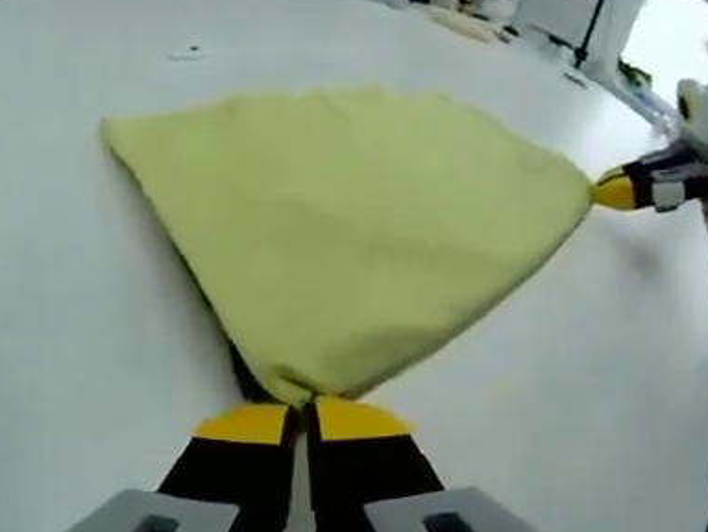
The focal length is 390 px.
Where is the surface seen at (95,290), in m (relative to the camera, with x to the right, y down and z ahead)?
(-0.102, 0.012, 0.132)

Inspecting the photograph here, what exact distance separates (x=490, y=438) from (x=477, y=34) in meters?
1.11

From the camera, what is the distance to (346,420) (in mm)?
99

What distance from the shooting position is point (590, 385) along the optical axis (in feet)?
0.58

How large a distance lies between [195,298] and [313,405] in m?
0.07

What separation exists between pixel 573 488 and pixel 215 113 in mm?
293

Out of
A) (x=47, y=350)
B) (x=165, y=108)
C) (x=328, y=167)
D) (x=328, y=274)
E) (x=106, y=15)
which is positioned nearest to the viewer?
(x=47, y=350)

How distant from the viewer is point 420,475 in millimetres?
76

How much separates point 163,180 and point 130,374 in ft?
0.34

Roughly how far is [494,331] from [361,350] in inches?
3.02

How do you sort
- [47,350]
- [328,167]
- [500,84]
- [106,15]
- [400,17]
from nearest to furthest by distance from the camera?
[47,350]
[328,167]
[106,15]
[500,84]
[400,17]

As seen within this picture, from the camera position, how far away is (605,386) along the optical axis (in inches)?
7.06

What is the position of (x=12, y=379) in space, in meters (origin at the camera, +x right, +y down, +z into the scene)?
(-0.117, 0.045, 0.095)

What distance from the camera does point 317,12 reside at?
58.3 centimetres

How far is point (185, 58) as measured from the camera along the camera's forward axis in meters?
0.30

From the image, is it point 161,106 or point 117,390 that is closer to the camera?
point 117,390

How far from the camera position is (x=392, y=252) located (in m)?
0.18

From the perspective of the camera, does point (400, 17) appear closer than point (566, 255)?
No

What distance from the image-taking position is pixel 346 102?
0.990 ft

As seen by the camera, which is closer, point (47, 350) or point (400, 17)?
point (47, 350)

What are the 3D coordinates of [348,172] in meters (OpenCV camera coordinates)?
(-0.003, -0.052, 0.216)

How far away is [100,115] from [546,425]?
1.028ft

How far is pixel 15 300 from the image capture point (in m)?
0.11
